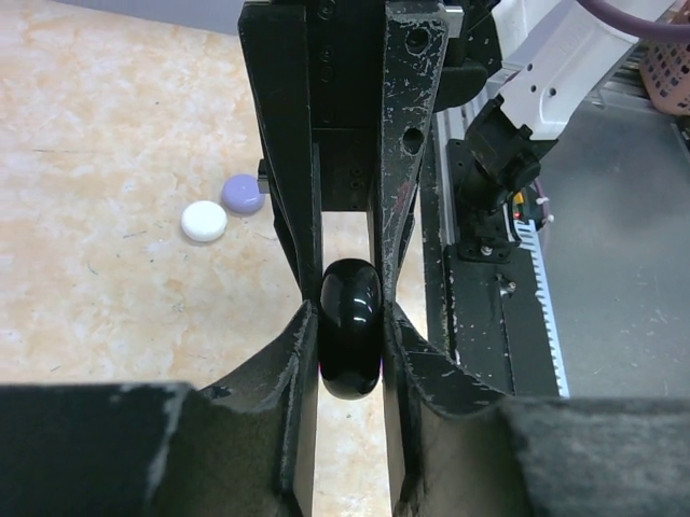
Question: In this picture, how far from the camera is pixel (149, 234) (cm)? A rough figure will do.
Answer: 46 centimeters

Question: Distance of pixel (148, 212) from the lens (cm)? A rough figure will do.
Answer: 47 centimeters

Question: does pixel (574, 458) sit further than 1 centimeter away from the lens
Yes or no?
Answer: Yes

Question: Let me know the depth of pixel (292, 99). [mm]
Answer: 145 millimeters

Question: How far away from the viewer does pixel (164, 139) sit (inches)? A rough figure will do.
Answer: 21 inches

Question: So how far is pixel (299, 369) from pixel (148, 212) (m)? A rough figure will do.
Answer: 0.45 meters

